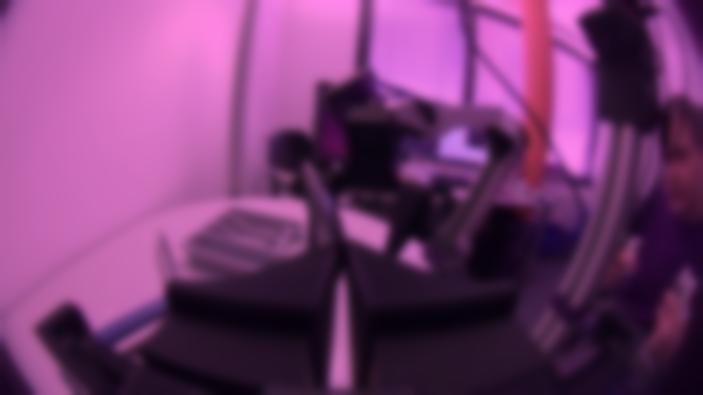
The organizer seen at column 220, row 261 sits 0.49 metres from the camera.
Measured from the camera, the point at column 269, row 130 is 1.90 metres away.
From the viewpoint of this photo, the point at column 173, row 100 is 0.80 metres away.
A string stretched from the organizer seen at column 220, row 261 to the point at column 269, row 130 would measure 1.55 metres.
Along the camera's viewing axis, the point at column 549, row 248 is 1.81 metres out.
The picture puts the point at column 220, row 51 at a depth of 1.04 metres.
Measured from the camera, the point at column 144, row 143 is 0.68 metres away.
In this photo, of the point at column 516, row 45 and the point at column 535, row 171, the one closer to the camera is the point at column 535, row 171.
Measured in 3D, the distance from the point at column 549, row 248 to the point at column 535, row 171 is 0.88 metres.
